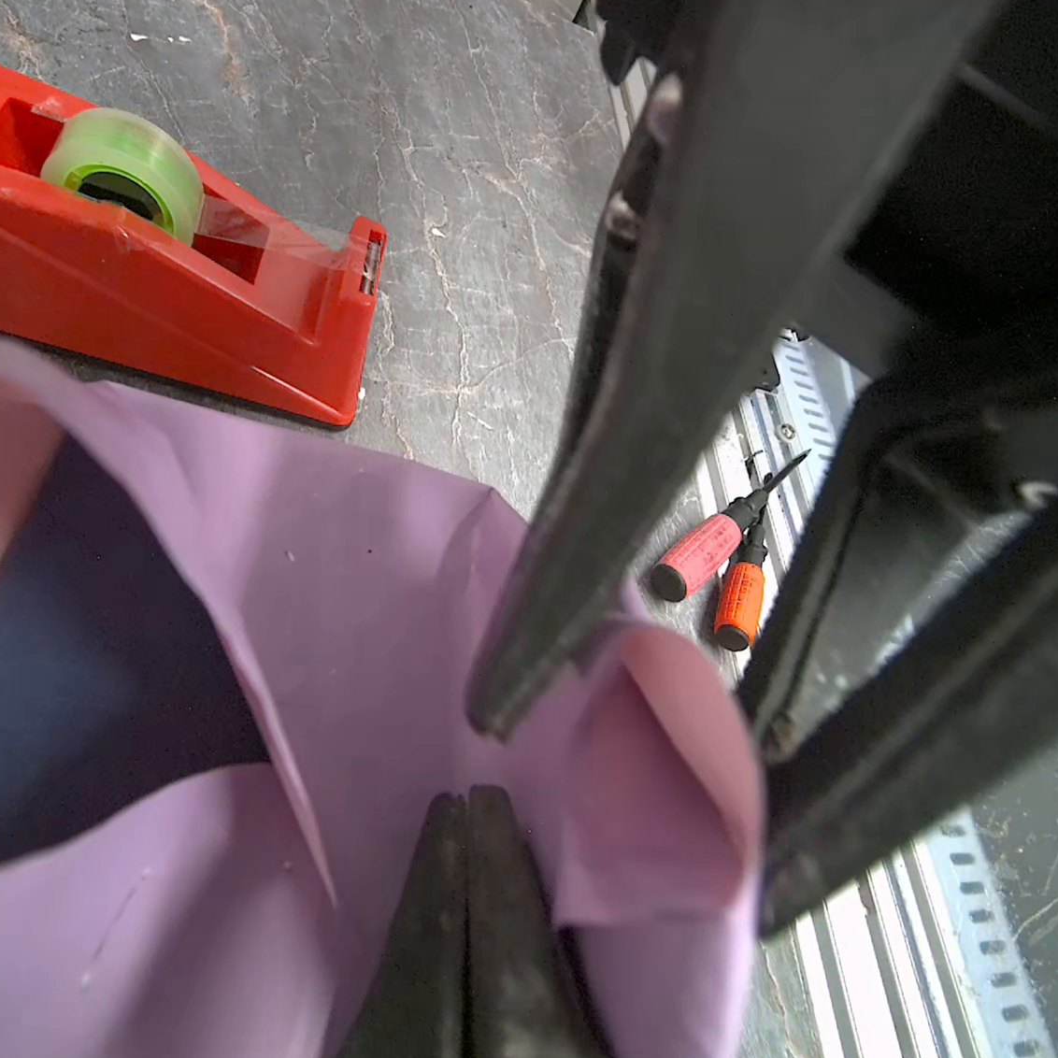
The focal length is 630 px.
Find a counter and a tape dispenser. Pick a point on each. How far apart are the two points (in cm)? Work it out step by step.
Counter: pixel (450, 141), depth ~ 41.2 cm
Tape dispenser: pixel (136, 258), depth ~ 21.0 cm
Gap in the image plane ~ 17.0 cm
Depth gap = 41.2 - 21.0 = 20.2 cm
Distance = sqrt(gap in the image plane**2 + depth gap**2) = sqrt(17.0**2 + 20.2**2) = 26.4 cm
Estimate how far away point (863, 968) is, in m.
0.258
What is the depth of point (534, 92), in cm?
48.4
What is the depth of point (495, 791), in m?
0.092
